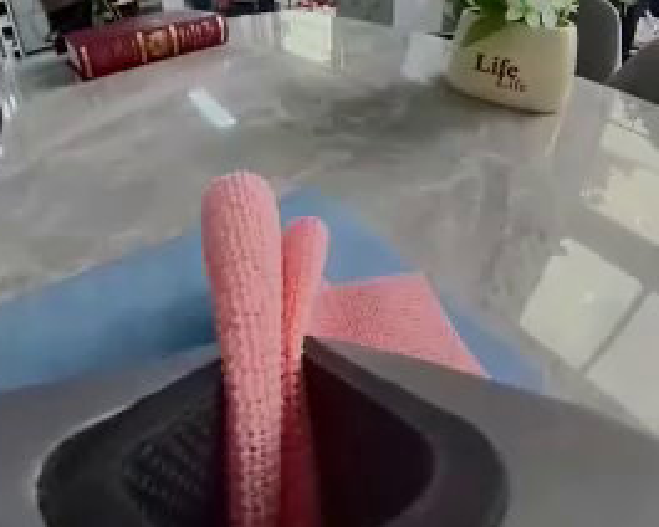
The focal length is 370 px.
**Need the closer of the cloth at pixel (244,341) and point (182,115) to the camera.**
The cloth at pixel (244,341) sits closer.

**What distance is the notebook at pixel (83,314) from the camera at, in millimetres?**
The camera is 145 millimeters from the notebook at pixel (83,314).

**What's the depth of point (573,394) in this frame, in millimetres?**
133 millimeters, roughly.

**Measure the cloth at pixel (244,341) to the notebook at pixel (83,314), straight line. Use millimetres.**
~102 millimeters

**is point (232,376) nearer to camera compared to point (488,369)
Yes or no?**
Yes.

